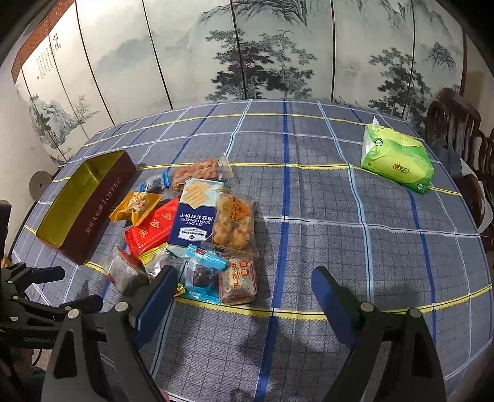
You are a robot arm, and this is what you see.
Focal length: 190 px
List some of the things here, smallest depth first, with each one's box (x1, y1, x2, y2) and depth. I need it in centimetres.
1. clear plastic snack bag: [184, 245, 228, 304]; 16.7 cm
2. clear plastic snack bag: [103, 247, 149, 296]; 17.1 cm
3. clear plastic snack bag: [201, 187, 258, 257]; 18.1 cm
4. clear plastic snack bag: [139, 243, 182, 281]; 18.9 cm
5. blue cracker packet: [167, 178, 224, 258]; 21.1 cm
6. red snack packet: [125, 196, 180, 257]; 22.2 cm
7. orange snack packet: [109, 191, 162, 226]; 23.1 cm
8. clear plastic snack bag: [165, 153, 233, 191]; 27.0 cm
9. brown twisted snack bag: [171, 158, 220, 190]; 27.1 cm
10. clear plastic snack bag: [139, 172, 167, 194]; 27.7 cm

